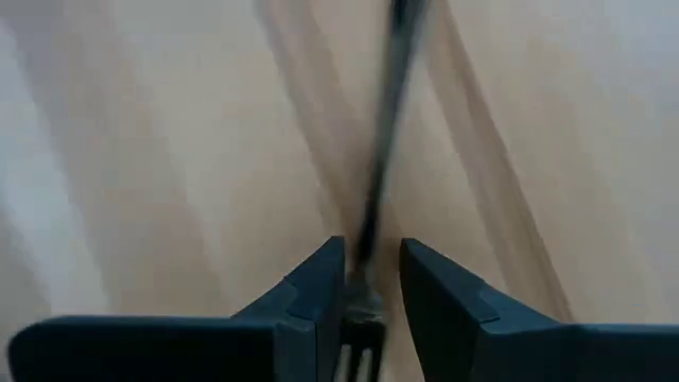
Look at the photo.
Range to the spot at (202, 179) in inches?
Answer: About 4.9 inches.
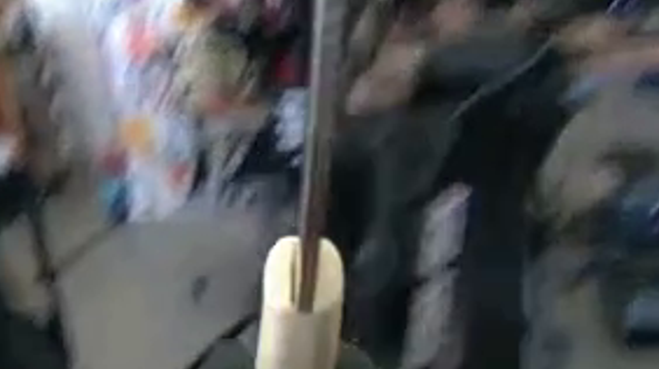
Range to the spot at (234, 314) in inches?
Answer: About 116.1 inches.
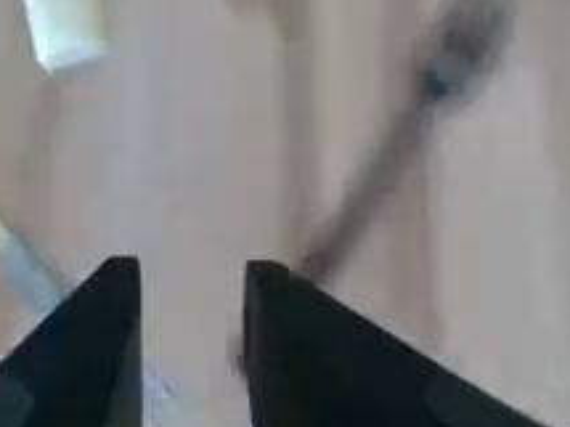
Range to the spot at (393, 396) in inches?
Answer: About 2.9 inches.
